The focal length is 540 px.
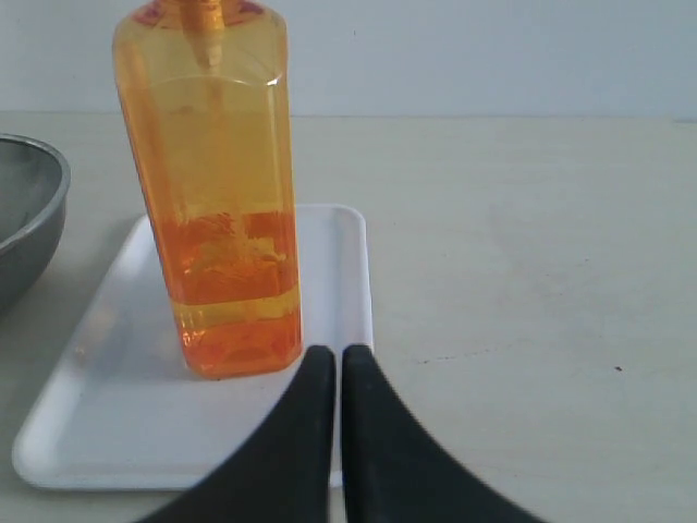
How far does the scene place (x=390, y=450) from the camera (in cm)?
7.6

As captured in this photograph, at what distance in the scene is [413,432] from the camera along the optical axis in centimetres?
8.2

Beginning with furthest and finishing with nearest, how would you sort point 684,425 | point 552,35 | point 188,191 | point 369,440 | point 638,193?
point 552,35 → point 638,193 → point 684,425 → point 188,191 → point 369,440

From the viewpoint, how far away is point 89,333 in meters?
0.361

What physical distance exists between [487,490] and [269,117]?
207 millimetres

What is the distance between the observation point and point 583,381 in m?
0.333

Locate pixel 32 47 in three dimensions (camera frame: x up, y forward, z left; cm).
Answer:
(22.4, 63.1, 36.7)

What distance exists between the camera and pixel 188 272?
283mm

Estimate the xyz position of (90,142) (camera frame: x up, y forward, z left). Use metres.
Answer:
(0.111, 0.612, 0.289)

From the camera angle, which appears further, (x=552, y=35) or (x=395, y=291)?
(x=552, y=35)

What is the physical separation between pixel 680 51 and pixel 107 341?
641mm

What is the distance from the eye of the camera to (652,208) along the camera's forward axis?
1.619 feet

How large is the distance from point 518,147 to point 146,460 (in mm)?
479

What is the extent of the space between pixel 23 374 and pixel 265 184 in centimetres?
21.1

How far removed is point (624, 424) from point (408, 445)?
0.936 feet

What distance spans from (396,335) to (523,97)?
402 millimetres

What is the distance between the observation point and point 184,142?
243 millimetres

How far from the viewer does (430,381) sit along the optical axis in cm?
33.2

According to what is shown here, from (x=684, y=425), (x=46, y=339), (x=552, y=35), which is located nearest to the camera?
(x=684, y=425)

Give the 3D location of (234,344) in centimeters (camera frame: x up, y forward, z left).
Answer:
(-6.3, 32.1, 6.7)

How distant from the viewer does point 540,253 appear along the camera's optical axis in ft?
1.443

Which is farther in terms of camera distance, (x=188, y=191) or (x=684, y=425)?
(x=684, y=425)
